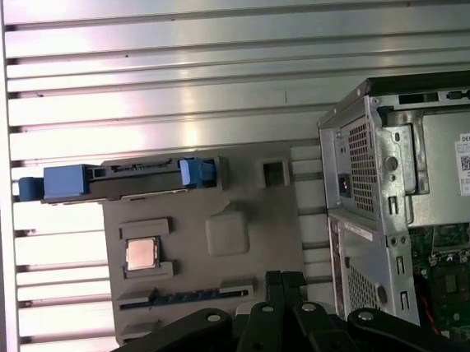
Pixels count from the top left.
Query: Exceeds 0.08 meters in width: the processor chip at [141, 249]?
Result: no
